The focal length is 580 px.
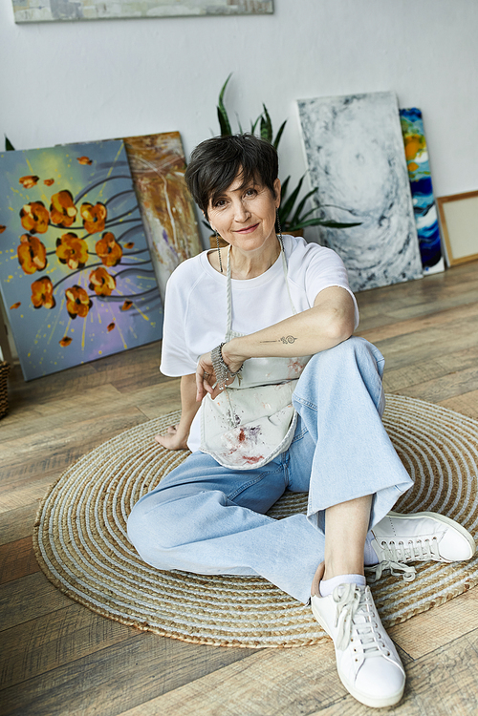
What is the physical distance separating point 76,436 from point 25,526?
56 centimetres

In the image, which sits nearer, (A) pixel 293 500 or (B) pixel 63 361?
(A) pixel 293 500

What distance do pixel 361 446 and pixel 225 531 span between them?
1.10ft

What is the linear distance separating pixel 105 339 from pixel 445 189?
2.70m

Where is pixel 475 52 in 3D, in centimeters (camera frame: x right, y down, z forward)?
(169, -219, 417)

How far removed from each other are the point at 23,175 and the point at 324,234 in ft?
5.98

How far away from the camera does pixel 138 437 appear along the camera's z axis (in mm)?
2002

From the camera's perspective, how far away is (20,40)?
2.84 meters

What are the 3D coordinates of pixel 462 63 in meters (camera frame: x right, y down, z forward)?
(1.58, -2.09, 4.13)

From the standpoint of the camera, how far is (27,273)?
2.80 meters

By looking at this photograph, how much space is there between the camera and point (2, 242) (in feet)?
8.98

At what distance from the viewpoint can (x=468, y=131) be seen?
4246 mm

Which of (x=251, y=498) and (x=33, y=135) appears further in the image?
(x=33, y=135)

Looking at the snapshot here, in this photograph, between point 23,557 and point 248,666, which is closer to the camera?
point 248,666

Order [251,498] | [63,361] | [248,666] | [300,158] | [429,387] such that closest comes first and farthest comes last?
[248,666], [251,498], [429,387], [63,361], [300,158]

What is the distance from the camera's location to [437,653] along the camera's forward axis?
965mm

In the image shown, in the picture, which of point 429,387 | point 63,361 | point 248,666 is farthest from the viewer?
point 63,361

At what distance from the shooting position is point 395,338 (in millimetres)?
2725

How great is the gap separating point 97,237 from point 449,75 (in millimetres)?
2823

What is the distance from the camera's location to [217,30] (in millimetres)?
3301

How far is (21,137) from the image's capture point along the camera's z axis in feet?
9.56

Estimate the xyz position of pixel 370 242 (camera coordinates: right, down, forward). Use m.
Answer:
(0.85, -0.76, 3.79)

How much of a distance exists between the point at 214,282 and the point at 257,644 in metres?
0.78
